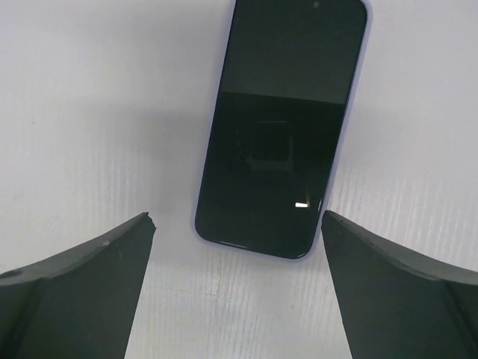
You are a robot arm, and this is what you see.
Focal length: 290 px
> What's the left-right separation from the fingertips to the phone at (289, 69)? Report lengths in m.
right: 0.028 m
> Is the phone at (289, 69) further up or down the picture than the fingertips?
up
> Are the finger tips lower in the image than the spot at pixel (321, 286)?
no
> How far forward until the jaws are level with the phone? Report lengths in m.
0.066 m
